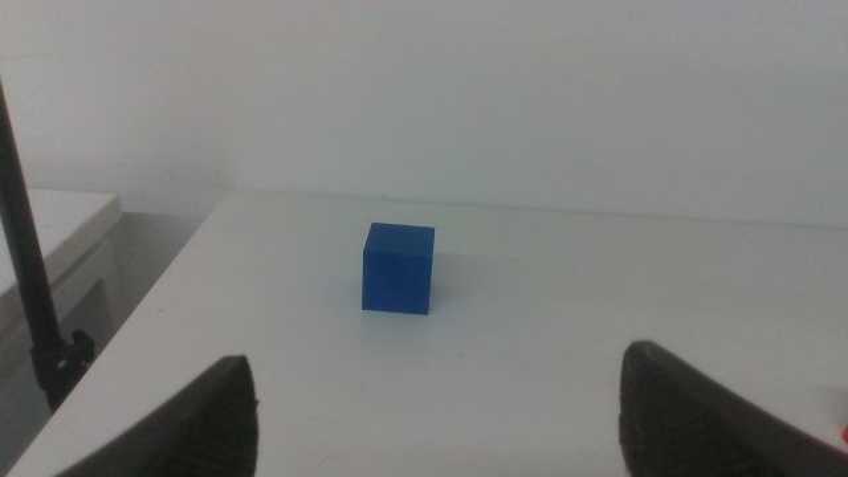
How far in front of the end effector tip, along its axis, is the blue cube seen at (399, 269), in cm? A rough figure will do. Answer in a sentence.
Moving straight along its axis, the tool tip reaches the level of the blue cube seen at (399, 269) after 30 centimeters.

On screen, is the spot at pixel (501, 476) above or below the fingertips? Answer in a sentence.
The spot at pixel (501, 476) appears below the fingertips in the photo.

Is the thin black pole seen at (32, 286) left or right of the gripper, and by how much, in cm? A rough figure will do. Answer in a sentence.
I need to move sideways to line up with the thin black pole seen at (32, 286), and the move is 29 centimeters to the left.

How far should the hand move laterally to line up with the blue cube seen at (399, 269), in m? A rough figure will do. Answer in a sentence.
The TCP must translate sideways to align with the blue cube seen at (399, 269), by 0.02 meters to the left.

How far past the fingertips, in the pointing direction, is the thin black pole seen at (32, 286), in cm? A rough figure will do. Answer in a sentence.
Only counting the approach direction, the thin black pole seen at (32, 286) is forward of the fingertip plane by 29 centimeters.

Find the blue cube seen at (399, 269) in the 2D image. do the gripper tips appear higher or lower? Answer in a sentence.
The gripper tips are lower in the 2D image.

